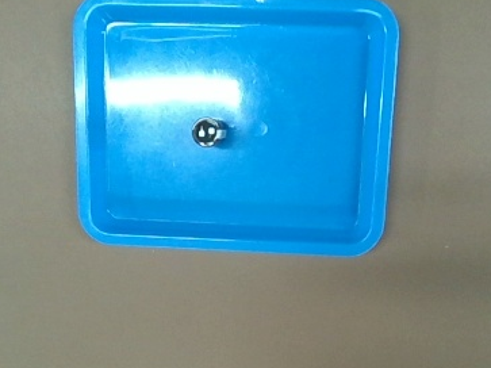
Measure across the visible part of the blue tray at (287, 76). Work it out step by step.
Actual size ≈ 33.1 cm
Edge pixels: (76, 118), (389, 127)
Size in the image = √((389 - 76)² + (127 - 118)²) = 313 px
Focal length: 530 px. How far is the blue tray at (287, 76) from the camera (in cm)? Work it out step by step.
Distance = focal length · actual size / size in the image = 530 · 33.1 / 313 = 56.0 cm
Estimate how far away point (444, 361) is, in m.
0.614
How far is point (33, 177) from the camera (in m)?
0.597
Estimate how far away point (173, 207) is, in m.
0.595
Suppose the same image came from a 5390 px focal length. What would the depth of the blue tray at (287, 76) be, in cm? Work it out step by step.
Distance = focal length · actual size / size in the image = 5390 · 33.1 / 313 = 570.0 cm
